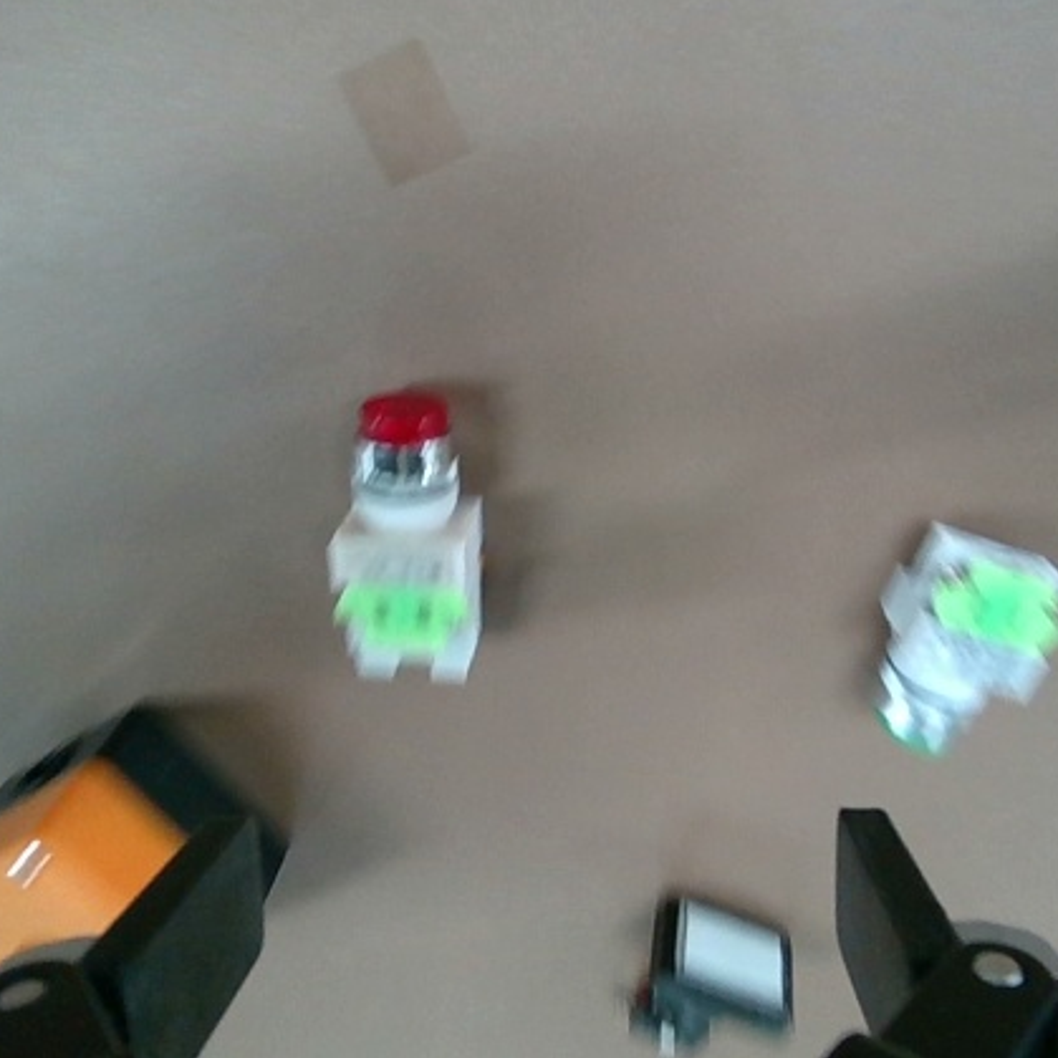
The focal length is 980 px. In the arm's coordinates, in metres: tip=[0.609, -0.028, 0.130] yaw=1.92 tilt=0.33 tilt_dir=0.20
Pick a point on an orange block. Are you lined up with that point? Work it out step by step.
Orange block: at (21, 872)
Where the gripper would land: (601, 497)
Gap right in the image: about -0.155 m
Gap up in the image: about -0.081 m
Image right, in the arm's axes = (cos(yaw), sin(yaw)) = (cos(1.92), sin(1.92)) = (-0.342, 0.940)
Image up, in the arm's axes = (-sin(yaw), cos(yaw)) = (-0.940, -0.342)
Move = gap right * image right + gap up * image up = -0.155 * (-0.342, 0.940) + (-0.081) * (-0.940, -0.342) = (0.129, -0.118) m
Goal = tip + move = (0.609, -0.028) + (0.129, -0.118) = (0.738, -0.146) m
Distance to move = sqrt(0.129^2 + (-0.118)^2) = 0.175 m
Lined up (within 0.02 m)? 0.175 >= 0.02, so no
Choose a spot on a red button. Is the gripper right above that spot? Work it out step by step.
Red button: at (405, 417)
Where the gripper would land: (601, 497)
Gap right in the image: about -0.049 m
Gap up in the image: about 0.031 m
Image right, in the arm's axes = (cos(yaw), sin(yaw)) = (cos(1.92), sin(1.92)) = (-0.342, 0.940)
Image up, in the arm's axes = (-sin(yaw), cos(yaw)) = (-0.940, -0.342)
Move = gap right * image right + gap up * image up = -0.049 * (-0.342, 0.940) + 0.031 * (-0.940, -0.342) = (-0.012, -0.057) m
Goal = tip + move = (0.609, -0.028) + (-0.012, -0.057) = (0.597, -0.085) m
Distance to move = sqrt((-0.012)^2 + (-0.057)^2) = 0.058 m
Lined up (within 0.02 m)? 0.058 >= 0.02, so no
